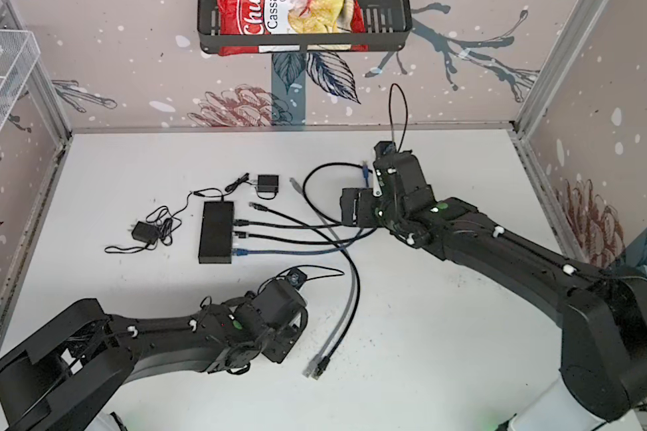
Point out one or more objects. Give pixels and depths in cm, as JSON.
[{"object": "grey ethernet cable", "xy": [309, 363], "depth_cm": 85.7}]
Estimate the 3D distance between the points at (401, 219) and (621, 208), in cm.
57.2
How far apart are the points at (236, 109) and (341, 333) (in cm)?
62.6
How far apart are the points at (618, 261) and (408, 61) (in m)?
0.602
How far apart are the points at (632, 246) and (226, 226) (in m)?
0.787
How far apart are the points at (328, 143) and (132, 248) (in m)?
0.568
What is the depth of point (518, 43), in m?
1.108
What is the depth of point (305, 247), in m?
1.026
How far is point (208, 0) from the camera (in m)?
0.940
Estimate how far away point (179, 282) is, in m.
1.003
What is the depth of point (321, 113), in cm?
127.2
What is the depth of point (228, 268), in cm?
99.1
